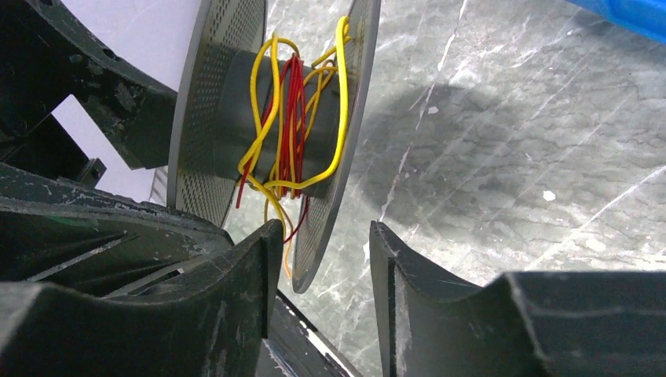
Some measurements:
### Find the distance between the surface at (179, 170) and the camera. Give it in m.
It's 0.132 metres away.

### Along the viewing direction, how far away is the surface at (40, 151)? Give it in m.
Looks like 0.162 metres.

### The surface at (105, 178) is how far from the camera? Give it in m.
Close to 0.630 metres.

